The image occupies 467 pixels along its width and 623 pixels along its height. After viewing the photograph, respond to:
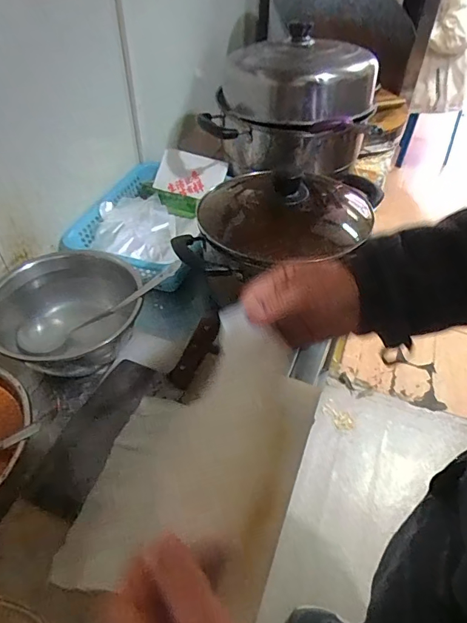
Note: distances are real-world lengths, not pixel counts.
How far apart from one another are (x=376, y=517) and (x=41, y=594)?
115.0 centimetres

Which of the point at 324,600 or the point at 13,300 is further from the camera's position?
the point at 324,600

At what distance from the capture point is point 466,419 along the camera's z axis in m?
1.583

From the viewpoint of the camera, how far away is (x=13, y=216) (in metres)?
0.620

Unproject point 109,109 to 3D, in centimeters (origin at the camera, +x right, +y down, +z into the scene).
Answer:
(-35.8, -57.8, 128.0)

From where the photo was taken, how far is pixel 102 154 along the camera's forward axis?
1444 mm

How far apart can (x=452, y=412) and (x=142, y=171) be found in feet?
4.724

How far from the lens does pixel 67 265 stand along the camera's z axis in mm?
671

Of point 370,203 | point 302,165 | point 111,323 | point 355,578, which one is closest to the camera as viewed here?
point 111,323

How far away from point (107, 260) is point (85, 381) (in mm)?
186

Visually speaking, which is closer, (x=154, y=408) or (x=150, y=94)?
(x=154, y=408)

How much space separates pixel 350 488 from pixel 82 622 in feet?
3.828

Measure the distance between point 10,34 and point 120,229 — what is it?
53.6 cm

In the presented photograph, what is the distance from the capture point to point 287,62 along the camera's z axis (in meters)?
0.740

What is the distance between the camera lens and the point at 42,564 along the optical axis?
17.13 inches

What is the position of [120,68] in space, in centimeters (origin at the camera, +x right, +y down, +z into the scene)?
(-28.9, -61.6, 113.9)

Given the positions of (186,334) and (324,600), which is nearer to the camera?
(186,334)

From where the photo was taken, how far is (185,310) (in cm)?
70.6

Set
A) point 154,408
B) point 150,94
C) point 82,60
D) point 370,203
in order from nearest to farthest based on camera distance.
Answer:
point 154,408, point 370,203, point 82,60, point 150,94

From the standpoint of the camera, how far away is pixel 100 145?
1.408 metres

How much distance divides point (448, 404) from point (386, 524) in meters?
0.610

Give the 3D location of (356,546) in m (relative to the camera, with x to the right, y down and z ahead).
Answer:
(0.360, 0.691, 1.238)

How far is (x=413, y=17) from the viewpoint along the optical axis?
3.918ft
